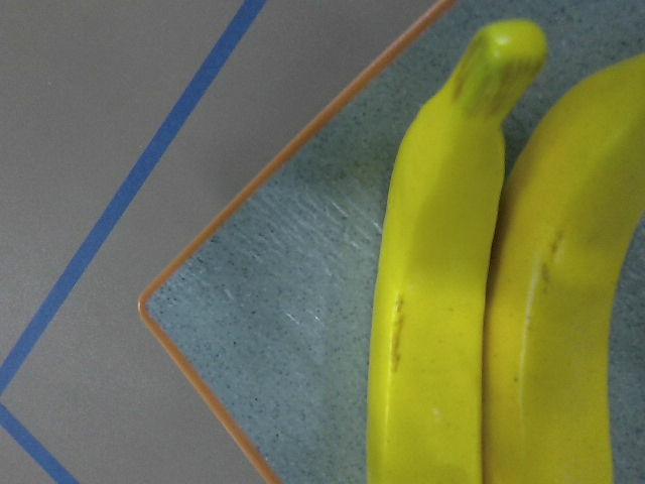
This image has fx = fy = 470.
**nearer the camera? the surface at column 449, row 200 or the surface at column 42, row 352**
surface at column 449, row 200

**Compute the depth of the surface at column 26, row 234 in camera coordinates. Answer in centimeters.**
26.5

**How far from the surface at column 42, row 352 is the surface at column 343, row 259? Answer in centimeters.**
19.5

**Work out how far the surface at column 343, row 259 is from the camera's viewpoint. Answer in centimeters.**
17.5

